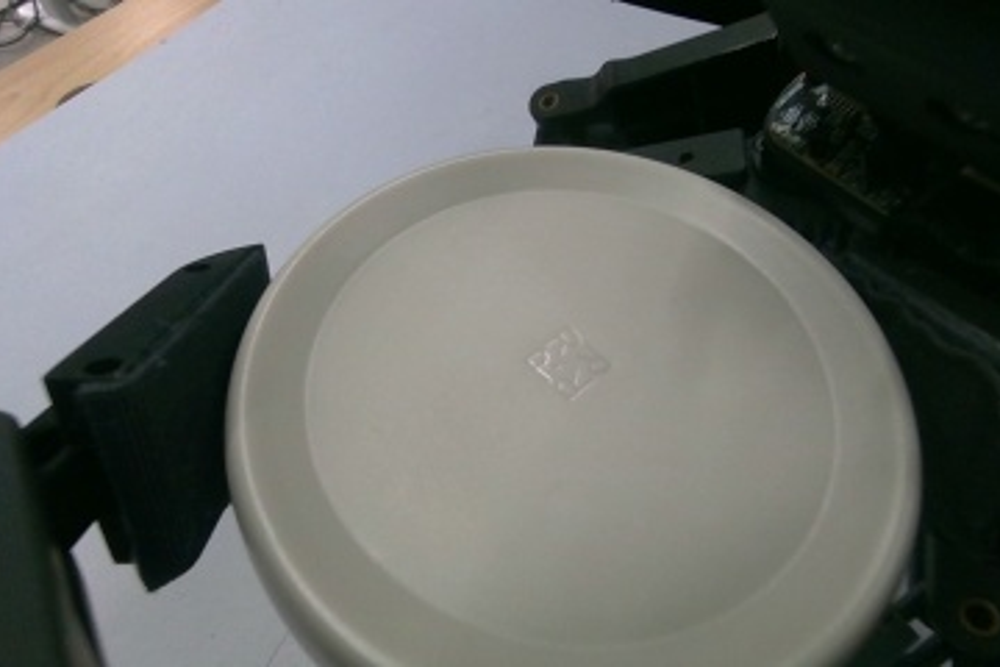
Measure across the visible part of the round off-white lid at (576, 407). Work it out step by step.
Actual size ≈ 7.9 cm
Edges: (229, 407), (909, 407)
Size in pixels = 909 − 229 = 680 px
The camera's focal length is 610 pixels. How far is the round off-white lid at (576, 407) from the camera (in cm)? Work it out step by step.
Distance from the camera = focal length × actual size / size in pixels = 610 × 7.9 / 680 = 7.1 cm
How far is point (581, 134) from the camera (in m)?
0.14
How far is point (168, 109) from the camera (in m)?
0.36
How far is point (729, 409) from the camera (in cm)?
7.1
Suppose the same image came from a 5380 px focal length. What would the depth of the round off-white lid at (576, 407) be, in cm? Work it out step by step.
Distance from the camera = focal length × actual size / size in pixels = 5380 × 7.9 / 680 = 62.5 cm
